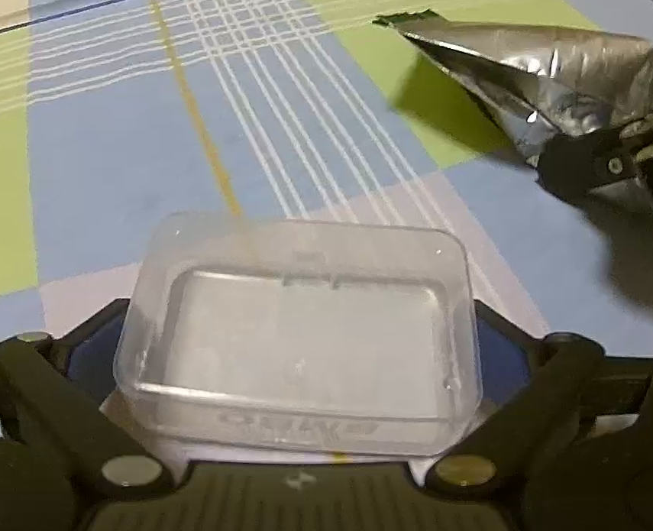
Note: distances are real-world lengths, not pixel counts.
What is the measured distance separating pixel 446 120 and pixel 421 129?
0.013 meters

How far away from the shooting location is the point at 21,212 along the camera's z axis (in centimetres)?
18.3

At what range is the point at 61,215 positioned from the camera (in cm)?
18.4

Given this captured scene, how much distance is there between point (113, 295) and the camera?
0.552 ft

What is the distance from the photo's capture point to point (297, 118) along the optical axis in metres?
0.217

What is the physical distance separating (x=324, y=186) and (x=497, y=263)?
0.066 m

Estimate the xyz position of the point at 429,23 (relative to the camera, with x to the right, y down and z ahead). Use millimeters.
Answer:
(37, -84, 185)

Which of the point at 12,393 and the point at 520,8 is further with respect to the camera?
the point at 520,8

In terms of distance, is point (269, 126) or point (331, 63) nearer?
point (269, 126)

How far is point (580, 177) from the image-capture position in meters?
0.177

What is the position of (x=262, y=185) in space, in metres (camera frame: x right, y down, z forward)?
(-0.022, -0.028, 0.197)

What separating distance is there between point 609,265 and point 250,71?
165 millimetres

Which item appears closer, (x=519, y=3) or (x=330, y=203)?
(x=330, y=203)

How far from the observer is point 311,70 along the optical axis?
9.23 inches

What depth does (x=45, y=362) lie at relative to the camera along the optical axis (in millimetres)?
89

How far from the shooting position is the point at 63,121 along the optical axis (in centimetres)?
21.0

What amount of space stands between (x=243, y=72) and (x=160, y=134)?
0.049 metres

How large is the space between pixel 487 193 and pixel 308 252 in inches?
3.34

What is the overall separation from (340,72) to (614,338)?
15.4 centimetres

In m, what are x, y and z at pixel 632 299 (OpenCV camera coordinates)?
(0.104, 0.015, 0.175)

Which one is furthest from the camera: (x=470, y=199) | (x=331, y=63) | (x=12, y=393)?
(x=331, y=63)

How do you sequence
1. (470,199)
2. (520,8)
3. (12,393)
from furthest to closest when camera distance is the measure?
(520,8)
(470,199)
(12,393)

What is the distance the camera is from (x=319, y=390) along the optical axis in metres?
0.132
